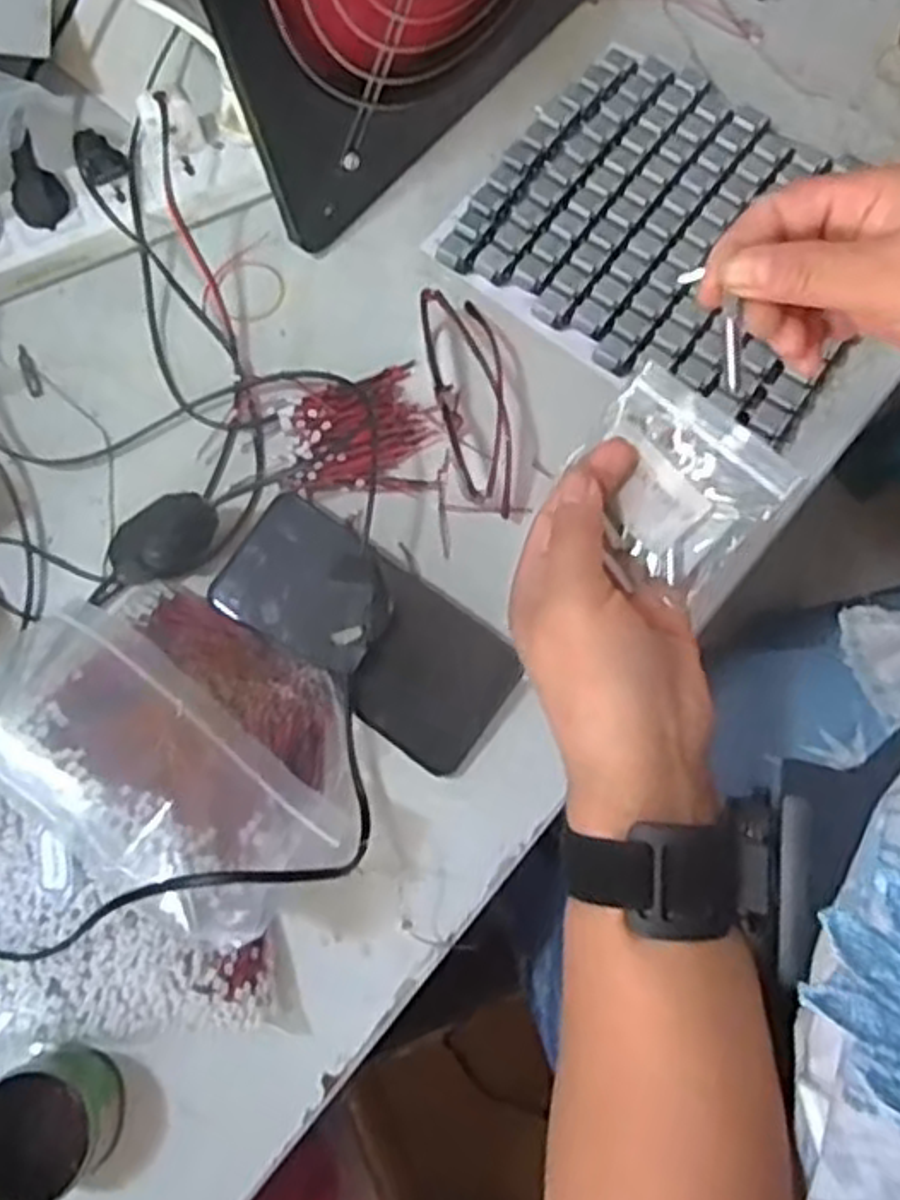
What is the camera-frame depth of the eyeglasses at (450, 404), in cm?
57.4
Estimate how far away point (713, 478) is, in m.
0.38
